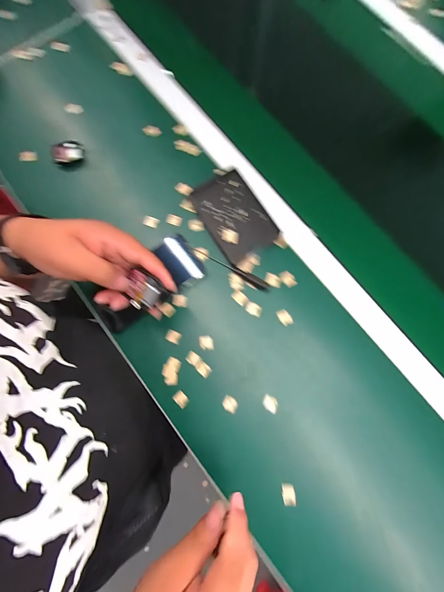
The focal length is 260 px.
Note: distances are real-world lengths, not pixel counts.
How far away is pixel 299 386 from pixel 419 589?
0.28 metres

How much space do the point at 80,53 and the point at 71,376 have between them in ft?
1.92

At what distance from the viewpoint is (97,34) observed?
0.47m

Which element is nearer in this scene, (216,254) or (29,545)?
(29,545)

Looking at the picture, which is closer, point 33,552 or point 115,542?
point 33,552

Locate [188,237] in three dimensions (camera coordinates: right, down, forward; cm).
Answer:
(-5.3, -9.2, 40.0)

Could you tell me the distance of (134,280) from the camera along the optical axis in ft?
0.89

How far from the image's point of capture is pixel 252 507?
14.96 inches

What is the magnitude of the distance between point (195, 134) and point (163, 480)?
2.010 feet

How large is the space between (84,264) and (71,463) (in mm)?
176

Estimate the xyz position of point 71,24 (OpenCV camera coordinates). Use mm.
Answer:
(-275, -498, 468)

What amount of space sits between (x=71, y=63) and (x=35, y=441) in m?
0.65

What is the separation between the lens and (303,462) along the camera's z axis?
0.40m

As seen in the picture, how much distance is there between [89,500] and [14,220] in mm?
275

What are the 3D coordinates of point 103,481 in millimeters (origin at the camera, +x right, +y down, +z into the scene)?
(-114, 178, 246)

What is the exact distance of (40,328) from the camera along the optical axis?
26.6 centimetres

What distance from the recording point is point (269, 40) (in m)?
0.85

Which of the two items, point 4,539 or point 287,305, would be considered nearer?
point 4,539

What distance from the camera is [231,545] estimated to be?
0.20m

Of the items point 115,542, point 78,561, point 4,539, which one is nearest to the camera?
point 4,539

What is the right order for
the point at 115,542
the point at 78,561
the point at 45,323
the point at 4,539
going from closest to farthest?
the point at 4,539 → the point at 78,561 → the point at 45,323 → the point at 115,542

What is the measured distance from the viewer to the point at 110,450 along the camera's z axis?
0.27 m

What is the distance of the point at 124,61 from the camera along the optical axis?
0.47 metres
